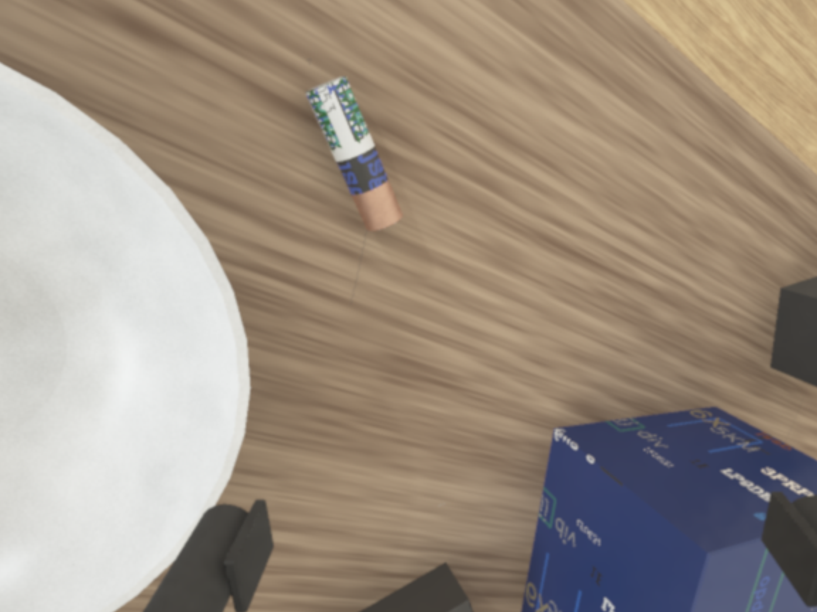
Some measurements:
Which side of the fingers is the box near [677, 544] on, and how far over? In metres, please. right by 0.071
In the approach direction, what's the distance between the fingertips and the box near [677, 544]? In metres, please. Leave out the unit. 0.073
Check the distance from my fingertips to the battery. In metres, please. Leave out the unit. 0.127
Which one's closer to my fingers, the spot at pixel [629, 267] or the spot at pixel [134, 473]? spot at pixel [134, 473]
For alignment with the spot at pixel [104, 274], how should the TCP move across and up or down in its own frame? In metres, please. left by 0.120, up by 0.034
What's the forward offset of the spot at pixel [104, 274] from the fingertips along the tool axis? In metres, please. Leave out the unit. 0.067
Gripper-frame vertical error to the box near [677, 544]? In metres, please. down by 0.073
